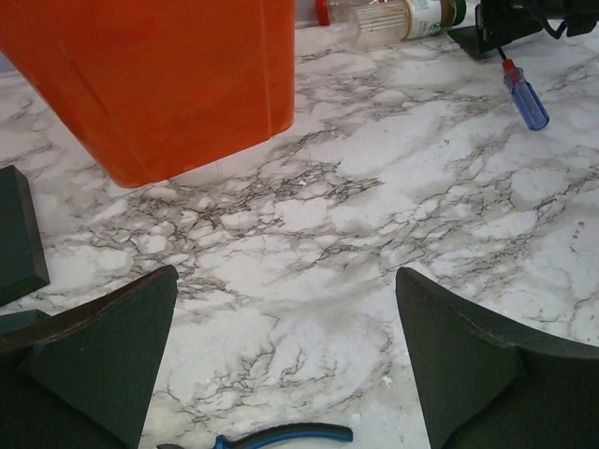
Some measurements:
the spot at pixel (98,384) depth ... 9.2 centimeters.
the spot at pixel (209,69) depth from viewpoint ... 34.2 centimeters.
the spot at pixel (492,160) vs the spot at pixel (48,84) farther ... The spot at pixel (492,160).
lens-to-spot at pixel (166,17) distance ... 28.7 centimeters.
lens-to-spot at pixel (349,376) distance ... 31.0 centimeters.
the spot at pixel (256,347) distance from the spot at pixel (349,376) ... 8.4 centimeters.
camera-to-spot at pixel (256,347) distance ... 32.5 centimeters.
